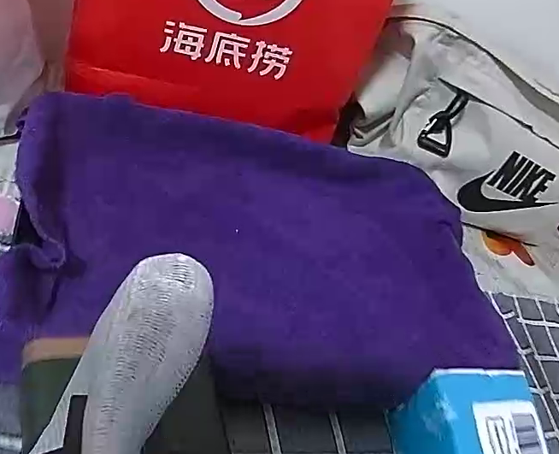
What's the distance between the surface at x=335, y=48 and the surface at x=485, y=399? Roughly 26.5 centimetres.
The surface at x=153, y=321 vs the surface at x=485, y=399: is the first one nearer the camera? yes
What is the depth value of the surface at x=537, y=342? Looks like 45.0 centimetres.
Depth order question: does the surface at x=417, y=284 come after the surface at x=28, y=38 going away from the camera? yes
